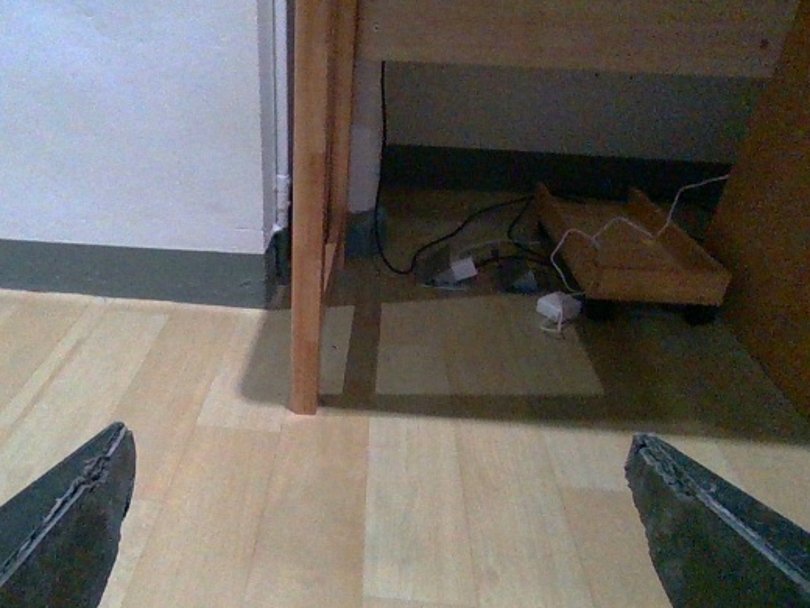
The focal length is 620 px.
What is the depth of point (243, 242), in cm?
107.2
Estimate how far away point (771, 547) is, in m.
0.073
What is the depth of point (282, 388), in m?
0.938
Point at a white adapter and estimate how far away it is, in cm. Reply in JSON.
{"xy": [559, 307], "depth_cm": 110.8}
